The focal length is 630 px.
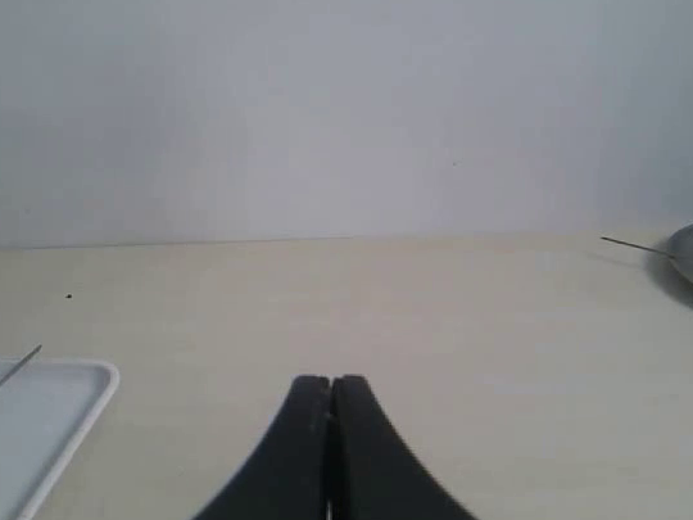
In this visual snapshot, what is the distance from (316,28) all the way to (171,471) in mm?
413

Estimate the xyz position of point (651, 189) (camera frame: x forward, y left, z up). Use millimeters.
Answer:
(681, -321, 75)

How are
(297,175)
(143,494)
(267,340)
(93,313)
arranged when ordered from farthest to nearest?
(297,175), (93,313), (267,340), (143,494)

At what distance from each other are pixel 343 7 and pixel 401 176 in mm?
182

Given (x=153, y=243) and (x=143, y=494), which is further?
(x=153, y=243)

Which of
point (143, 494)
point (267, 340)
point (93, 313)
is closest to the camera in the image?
point (143, 494)

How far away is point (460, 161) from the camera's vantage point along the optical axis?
0.67m

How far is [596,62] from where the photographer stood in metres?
0.61

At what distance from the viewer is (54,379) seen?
1.618 ft

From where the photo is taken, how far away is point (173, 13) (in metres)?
0.59

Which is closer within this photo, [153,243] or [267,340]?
[267,340]

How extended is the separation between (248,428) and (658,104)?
1.641 ft

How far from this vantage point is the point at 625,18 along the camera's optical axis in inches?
23.23

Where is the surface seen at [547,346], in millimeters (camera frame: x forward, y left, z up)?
(513, -160, -68)

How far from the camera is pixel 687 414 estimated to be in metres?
0.44

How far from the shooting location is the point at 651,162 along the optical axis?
66.5 cm

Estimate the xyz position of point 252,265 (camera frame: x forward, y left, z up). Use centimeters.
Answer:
(66.5, 10.0, -0.5)

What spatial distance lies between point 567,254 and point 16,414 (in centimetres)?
51.9

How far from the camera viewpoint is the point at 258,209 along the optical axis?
0.70 m

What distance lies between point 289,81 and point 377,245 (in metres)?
0.20

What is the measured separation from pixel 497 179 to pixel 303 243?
0.22 metres

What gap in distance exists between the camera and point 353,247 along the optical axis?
695 mm
